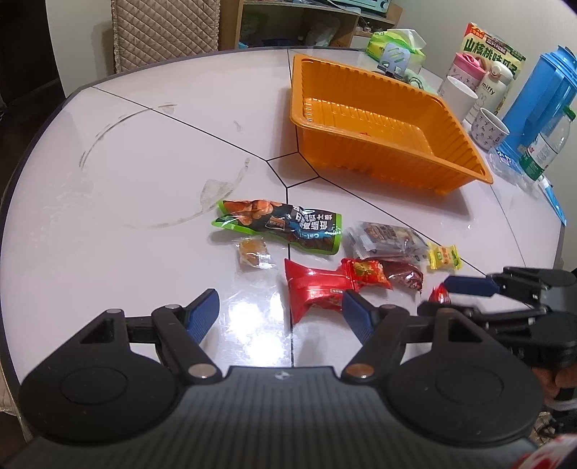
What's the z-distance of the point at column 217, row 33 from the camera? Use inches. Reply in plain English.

Approximately 34 inches.

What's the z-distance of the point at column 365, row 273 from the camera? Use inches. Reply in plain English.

Approximately 9 inches.

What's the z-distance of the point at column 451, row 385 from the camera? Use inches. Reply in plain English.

Approximately 2 inches.

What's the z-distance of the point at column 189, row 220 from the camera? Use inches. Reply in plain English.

Approximately 10 inches.

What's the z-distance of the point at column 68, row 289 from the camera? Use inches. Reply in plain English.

Approximately 7 inches.

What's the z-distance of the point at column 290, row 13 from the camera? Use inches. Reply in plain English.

Approximately 45 inches.

